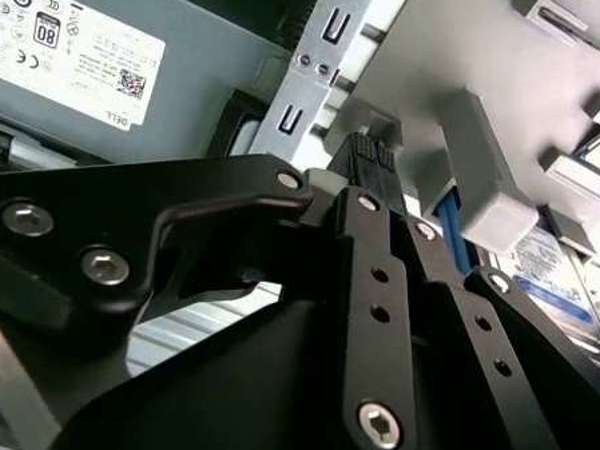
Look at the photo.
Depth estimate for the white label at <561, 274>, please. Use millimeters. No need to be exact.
326 millimeters
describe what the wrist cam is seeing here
The camera looks past a black multi-link gripper into what looks like an open Dell computer. A grey metal box with a white label is at the upper left, and grey panels, a blue strip and another labelled part are on the right. The gripper's linkages fill most of the lower half of the view.
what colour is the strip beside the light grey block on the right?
It's blue.
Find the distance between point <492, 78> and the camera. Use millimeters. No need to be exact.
339 millimeters
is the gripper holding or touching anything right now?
I can't tell for sure, since the black fingertips are up against the parts behind them and no clear grasp is visible.
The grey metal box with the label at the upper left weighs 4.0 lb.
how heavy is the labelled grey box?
It weighs 4.0 lb.
